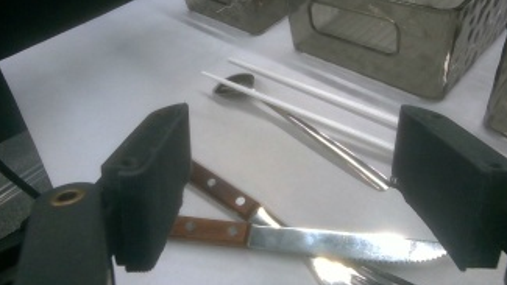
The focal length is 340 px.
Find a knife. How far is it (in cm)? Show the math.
Position in the image: (292, 240)
Edges: (306, 254), (308, 230)
Size in pixels = sqrt((308 - 306)**2 + (254 - 230)**2) = 24 px
True size ~ 1.3 cm
Distance from the camera = focal length * true size / size in pixels = 340 * 1.3 / 24 = 18.4 cm
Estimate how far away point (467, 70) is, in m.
0.27
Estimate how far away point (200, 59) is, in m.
0.37
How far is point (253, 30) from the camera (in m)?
0.38
